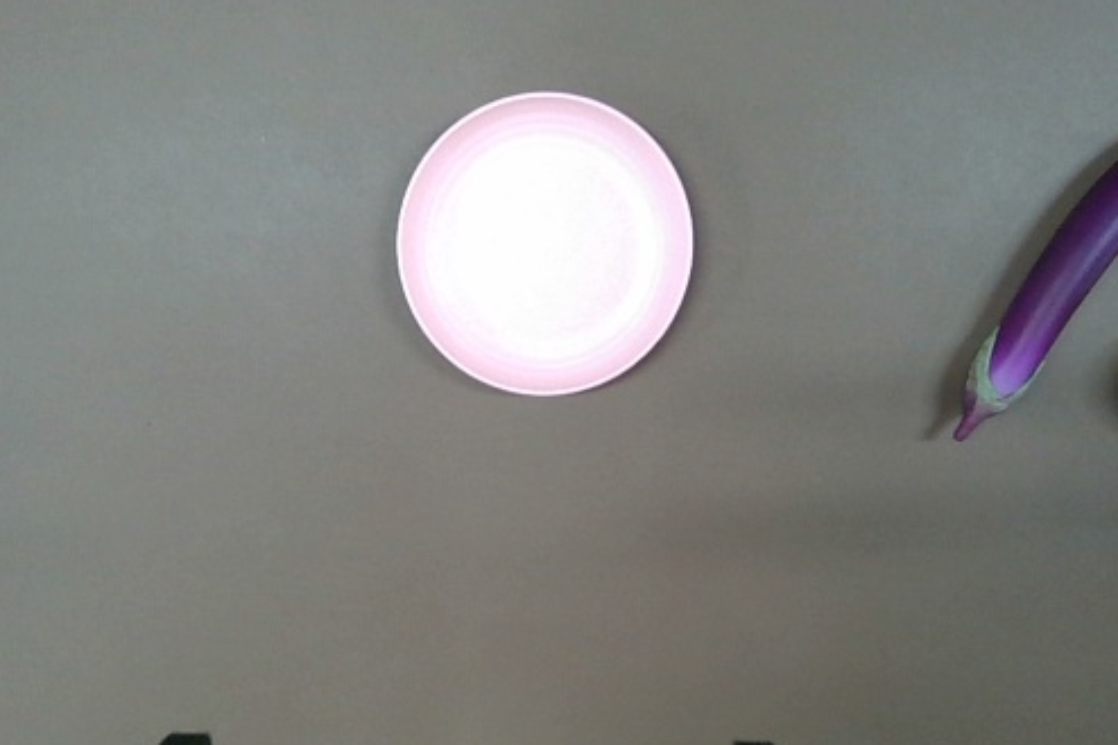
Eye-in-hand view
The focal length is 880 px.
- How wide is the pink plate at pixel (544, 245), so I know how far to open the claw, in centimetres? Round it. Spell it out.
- Twenty centimetres.
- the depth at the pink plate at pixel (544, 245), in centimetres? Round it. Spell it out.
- Sixty centimetres.
